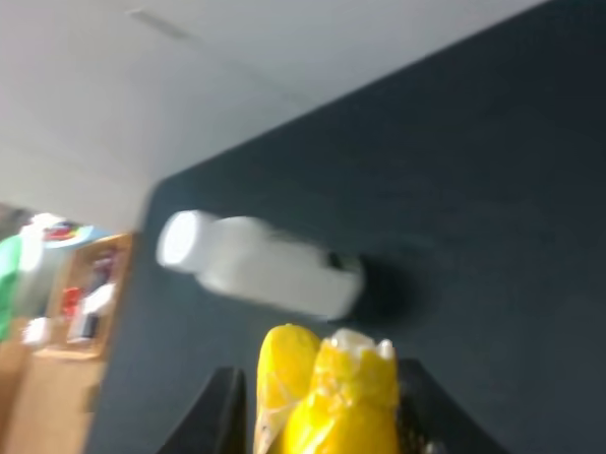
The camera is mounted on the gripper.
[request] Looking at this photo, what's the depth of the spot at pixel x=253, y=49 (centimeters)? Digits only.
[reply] 56.8
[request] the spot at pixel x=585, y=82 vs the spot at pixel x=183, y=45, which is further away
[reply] spot at pixel x=183, y=45
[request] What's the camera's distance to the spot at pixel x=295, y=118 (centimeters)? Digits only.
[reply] 66.0
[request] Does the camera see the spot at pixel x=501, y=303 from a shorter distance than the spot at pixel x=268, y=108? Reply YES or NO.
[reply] YES
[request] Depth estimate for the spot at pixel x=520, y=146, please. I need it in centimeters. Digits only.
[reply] 42.8
